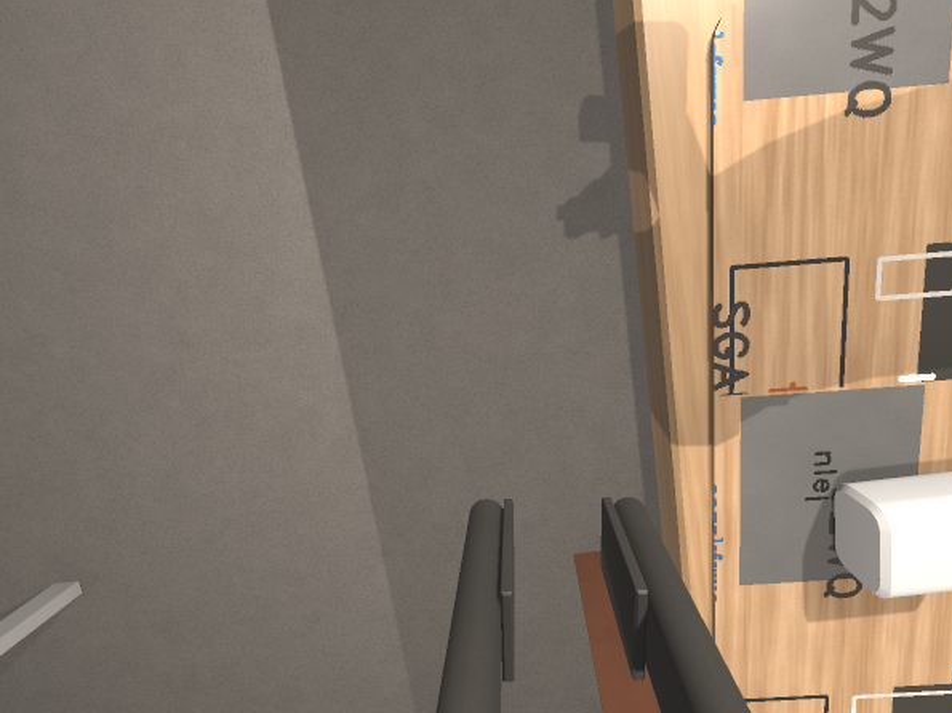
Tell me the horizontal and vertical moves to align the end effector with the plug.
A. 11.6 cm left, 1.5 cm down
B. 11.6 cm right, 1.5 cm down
B. 11.6 cm right, 1.5 cm down
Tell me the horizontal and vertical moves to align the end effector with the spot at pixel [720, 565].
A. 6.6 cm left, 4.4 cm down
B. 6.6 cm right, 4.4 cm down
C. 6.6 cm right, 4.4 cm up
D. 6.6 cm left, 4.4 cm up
B. 6.6 cm right, 4.4 cm down
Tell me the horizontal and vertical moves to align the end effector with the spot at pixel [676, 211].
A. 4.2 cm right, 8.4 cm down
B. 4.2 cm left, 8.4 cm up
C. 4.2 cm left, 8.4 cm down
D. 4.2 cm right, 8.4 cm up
D. 4.2 cm right, 8.4 cm up
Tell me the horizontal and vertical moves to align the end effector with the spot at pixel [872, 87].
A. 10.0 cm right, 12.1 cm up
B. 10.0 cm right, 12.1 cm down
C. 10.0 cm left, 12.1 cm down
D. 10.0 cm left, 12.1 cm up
A. 10.0 cm right, 12.1 cm up
